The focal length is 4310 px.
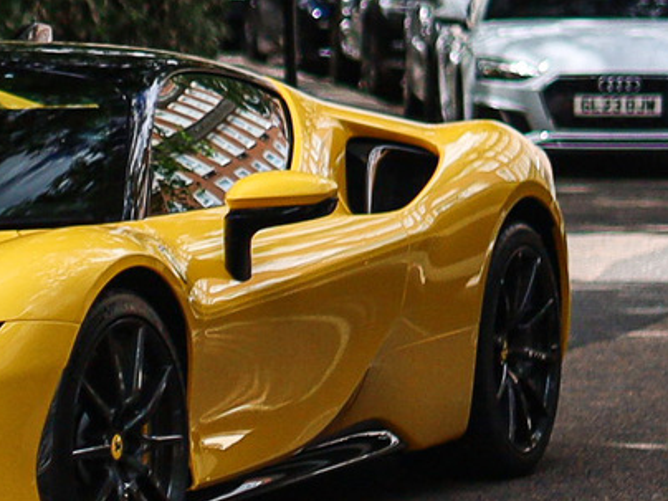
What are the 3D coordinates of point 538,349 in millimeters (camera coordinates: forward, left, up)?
(7803, -358, -177)

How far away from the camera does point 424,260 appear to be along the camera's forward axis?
7070mm

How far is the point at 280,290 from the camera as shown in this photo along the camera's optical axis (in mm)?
6486

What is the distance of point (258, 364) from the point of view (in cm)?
642

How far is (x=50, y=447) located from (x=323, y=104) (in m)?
1.79

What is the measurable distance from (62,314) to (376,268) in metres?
1.15

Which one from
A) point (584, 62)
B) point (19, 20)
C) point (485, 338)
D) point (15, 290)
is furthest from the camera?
point (584, 62)

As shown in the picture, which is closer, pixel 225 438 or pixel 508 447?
pixel 225 438

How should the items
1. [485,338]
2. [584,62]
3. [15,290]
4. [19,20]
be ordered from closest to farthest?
[15,290], [485,338], [19,20], [584,62]

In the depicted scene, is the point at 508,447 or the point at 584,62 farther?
the point at 584,62

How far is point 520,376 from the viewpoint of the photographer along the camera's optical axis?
7.60 meters

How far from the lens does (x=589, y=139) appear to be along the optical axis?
1896 cm

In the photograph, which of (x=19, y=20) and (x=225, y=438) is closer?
(x=225, y=438)

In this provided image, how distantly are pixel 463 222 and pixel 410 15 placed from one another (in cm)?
1589

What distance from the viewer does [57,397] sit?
5.75m

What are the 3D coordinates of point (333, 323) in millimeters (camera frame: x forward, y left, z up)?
(6687, 3, -112)

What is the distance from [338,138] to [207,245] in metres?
0.90

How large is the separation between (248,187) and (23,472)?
2.44ft

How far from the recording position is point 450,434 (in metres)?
7.22

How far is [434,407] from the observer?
7.12 m

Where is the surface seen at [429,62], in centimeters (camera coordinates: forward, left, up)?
(2203, -47, 95)

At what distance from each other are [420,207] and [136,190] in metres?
0.71

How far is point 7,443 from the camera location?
5.62 meters
